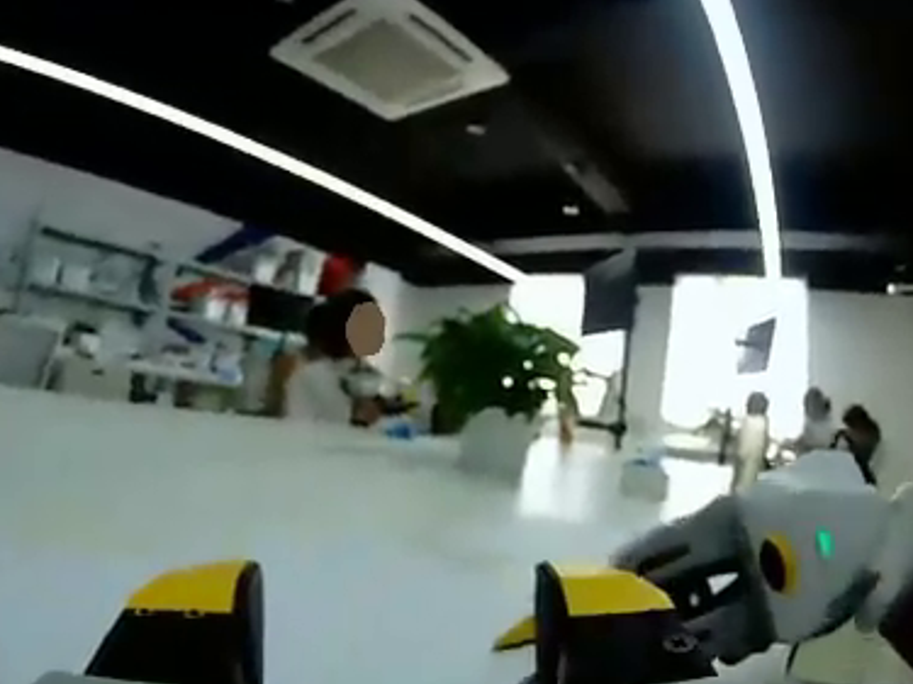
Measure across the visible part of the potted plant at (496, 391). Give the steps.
Actual size ≈ 26.7 cm
Edges: (434, 412), (571, 367)
Size in the image = √((571 − 434)² + (412 − 367)²) = 144 px
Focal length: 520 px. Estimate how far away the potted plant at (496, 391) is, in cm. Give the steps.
Distance from the camera = focal length × actual size ÷ size in the image = 520 × 26.7 ÷ 144 = 96.4 cm
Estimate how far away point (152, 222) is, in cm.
502.4
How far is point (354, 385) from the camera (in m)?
1.70
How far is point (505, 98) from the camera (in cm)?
299.4
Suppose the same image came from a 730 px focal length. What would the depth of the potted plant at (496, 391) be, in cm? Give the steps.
Distance from the camera = focal length × actual size ÷ size in the image = 730 × 26.7 ÷ 144 = 135.4 cm
